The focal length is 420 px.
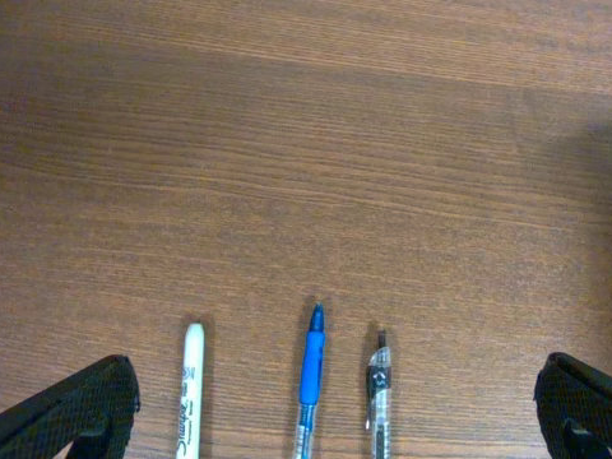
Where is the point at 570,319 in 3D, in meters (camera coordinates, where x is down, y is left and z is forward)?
(0.057, -0.169, 0.248)

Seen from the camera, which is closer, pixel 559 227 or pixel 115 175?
pixel 559 227

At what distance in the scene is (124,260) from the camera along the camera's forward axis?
0.274 m

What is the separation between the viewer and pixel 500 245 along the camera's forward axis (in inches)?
10.31

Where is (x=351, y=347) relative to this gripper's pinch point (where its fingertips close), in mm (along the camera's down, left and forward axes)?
(38, -20, 158)

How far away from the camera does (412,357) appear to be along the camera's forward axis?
9.80 inches

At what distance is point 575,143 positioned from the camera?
27.6cm

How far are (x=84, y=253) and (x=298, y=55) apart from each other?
199 mm

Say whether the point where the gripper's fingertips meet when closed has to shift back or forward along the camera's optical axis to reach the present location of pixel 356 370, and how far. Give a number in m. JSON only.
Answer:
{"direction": "forward", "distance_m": 0.154}

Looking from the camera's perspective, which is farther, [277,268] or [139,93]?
[139,93]

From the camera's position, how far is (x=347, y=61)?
0.301 meters

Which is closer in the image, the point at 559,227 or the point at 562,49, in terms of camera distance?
the point at 559,227

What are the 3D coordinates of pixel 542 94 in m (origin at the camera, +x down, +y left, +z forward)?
(-0.098, -0.172, 0.286)

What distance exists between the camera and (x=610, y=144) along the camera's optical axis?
27.4cm

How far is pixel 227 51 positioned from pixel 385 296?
208 mm

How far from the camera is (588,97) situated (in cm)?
28.4

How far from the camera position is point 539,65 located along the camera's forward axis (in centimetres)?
29.2

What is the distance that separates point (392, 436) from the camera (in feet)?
0.784

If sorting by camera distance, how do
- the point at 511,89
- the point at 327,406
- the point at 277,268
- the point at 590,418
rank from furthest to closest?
the point at 511,89, the point at 277,268, the point at 327,406, the point at 590,418

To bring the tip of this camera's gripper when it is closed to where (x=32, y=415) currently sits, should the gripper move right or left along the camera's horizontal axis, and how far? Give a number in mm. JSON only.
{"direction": "left", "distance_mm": 51}

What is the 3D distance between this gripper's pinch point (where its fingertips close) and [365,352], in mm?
164

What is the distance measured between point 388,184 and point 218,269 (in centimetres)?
12.4

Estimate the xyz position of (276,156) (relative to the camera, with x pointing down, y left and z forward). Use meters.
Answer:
(-0.050, 0.020, 0.286)

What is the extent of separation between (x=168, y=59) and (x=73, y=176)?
0.106 metres

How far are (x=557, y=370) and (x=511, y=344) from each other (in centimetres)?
18.5

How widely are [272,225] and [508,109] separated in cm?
18.7

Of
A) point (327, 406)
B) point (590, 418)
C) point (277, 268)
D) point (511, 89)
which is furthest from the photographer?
point (511, 89)
